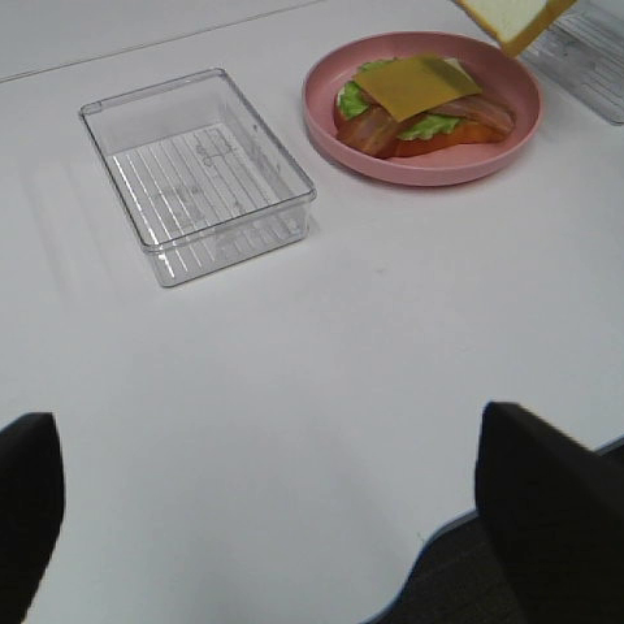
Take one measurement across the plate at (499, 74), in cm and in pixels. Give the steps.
Actual size ≈ 20.2 cm
Opposite edges: (304, 109), (541, 109)
Size in the image = 541 - 304 = 237 px
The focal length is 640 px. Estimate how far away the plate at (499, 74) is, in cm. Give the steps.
Depth = focal length × actual size / size in the image = 640 × 20.2 / 237 = 54.5 cm
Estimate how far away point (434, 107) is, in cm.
54.0
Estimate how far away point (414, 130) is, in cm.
53.7
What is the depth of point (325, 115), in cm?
59.1
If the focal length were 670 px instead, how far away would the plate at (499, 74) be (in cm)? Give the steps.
Depth = focal length × actual size / size in the image = 670 × 20.2 / 237 = 57.1 cm
